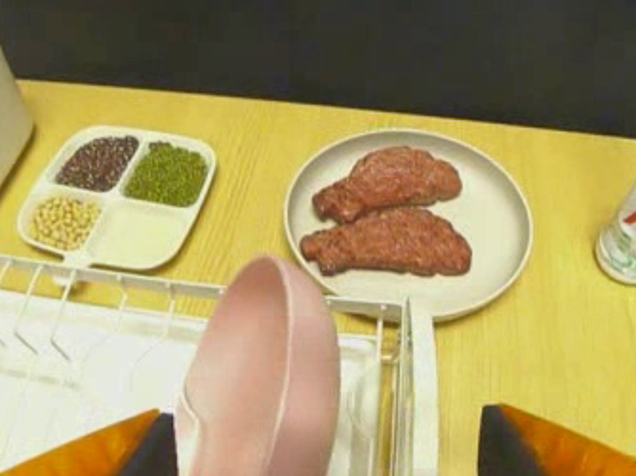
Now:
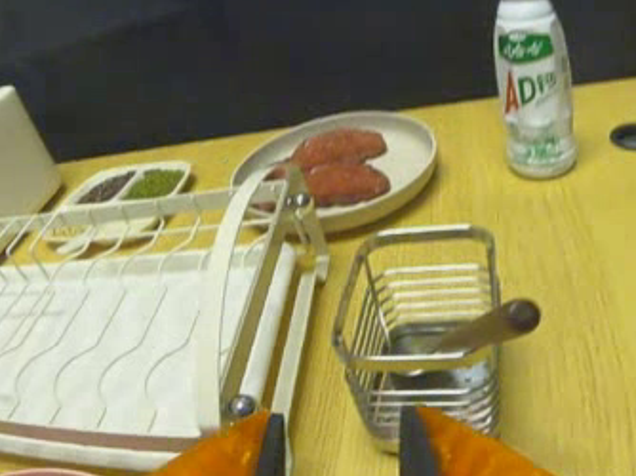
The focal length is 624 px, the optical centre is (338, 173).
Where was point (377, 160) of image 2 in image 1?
[454, 213]
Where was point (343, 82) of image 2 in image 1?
[408, 73]
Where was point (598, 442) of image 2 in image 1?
out of view
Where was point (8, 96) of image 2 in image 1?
out of view
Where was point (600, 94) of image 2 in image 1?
out of view
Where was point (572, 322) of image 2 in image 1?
out of view
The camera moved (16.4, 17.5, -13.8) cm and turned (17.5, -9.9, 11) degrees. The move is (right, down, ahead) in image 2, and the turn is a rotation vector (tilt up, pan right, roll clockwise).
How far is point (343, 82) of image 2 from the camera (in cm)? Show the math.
Match in image 1: (408, 73)
Lens distortion: too large to triangulate
Depth by eye ≈ 76.4 cm
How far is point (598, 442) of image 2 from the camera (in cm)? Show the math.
Match in image 1: out of view, so can't triangulate
Depth by eye ≈ 26.5 cm
